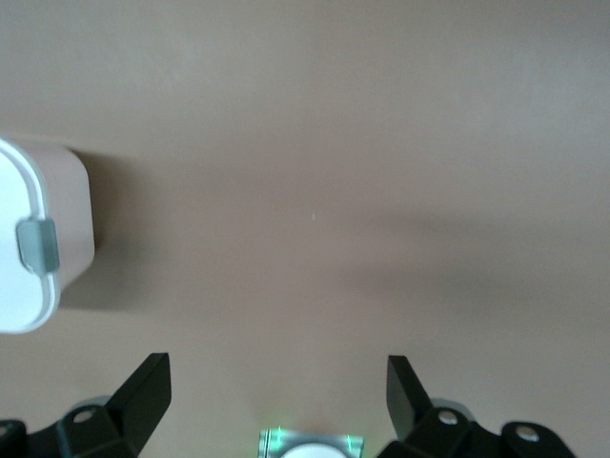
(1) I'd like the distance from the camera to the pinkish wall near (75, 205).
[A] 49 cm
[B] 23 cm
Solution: A
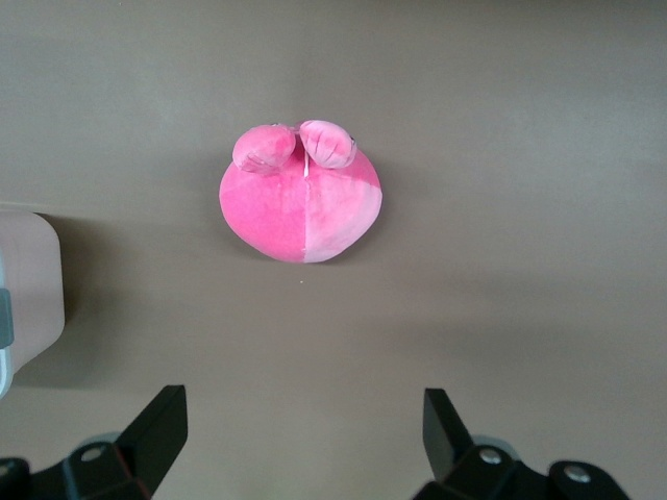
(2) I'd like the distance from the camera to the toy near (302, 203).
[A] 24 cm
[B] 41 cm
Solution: B
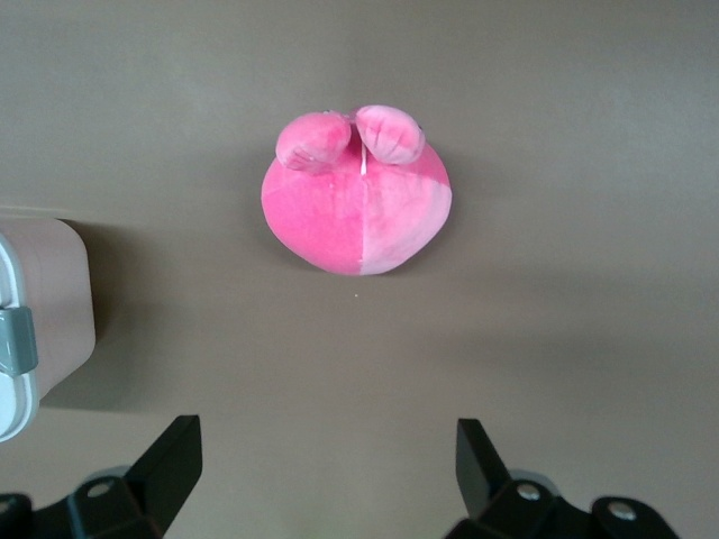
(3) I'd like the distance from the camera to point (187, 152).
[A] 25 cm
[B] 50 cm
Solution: B
